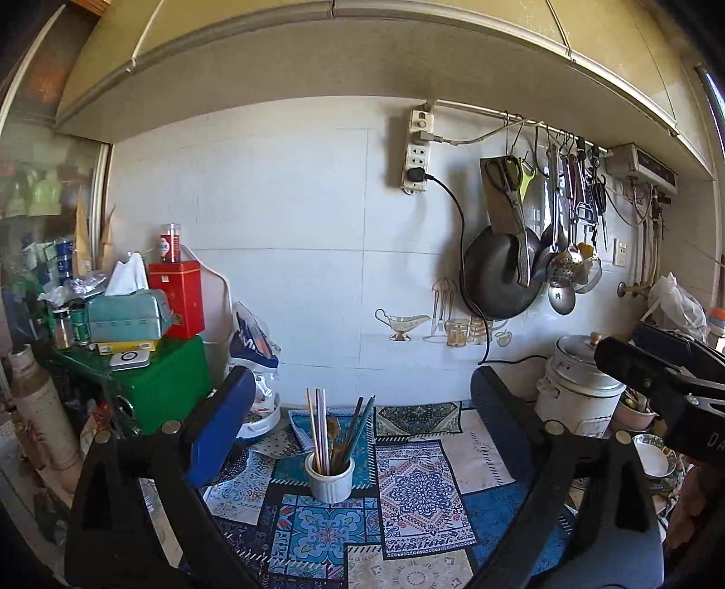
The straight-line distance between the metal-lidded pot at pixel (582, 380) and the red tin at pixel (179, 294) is 97.4 cm.
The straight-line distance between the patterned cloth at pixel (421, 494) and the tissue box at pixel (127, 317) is 73.0 cm.
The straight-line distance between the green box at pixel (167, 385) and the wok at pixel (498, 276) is 76.0 cm.
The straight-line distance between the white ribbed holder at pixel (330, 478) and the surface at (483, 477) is 35.0 cm.
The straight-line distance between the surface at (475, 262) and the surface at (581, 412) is 45.3 cm.
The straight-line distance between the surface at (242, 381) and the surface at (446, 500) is 55.6 cm.
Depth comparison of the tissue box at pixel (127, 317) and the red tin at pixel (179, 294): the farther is the red tin.
